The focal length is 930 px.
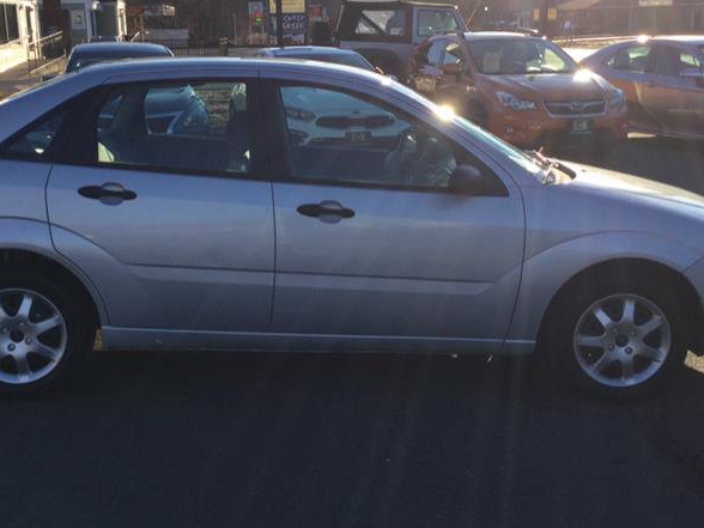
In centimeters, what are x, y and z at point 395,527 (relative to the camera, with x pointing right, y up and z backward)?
(16, -97, -348)

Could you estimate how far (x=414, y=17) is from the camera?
2067 centimetres

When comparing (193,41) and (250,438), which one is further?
(193,41)

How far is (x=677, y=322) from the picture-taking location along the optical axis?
459 centimetres

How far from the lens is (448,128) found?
179 inches

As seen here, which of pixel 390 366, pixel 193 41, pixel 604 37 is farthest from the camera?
pixel 604 37

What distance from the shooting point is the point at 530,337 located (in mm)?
4579

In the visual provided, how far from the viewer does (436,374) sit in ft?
16.5

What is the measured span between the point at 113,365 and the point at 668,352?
291 cm

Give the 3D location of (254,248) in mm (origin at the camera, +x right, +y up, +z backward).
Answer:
(-459, 73, -4368)

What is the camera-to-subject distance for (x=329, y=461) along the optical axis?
3990mm

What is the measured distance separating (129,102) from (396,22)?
17120 mm

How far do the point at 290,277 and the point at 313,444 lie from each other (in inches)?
31.1

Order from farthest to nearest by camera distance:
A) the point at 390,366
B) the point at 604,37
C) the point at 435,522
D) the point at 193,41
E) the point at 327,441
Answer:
the point at 604,37
the point at 193,41
the point at 390,366
the point at 327,441
the point at 435,522

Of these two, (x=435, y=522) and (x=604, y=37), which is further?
(x=604, y=37)

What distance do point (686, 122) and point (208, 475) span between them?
35.7 feet

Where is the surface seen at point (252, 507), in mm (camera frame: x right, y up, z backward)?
(-385, -932, -3602)

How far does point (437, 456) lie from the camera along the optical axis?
13.3 feet

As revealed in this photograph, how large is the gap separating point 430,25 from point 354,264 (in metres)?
17.4

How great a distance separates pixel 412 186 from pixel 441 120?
1.21ft

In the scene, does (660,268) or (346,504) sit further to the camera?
(660,268)

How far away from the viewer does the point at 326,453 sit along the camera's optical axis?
4.07 metres

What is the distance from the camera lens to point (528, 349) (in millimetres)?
4609
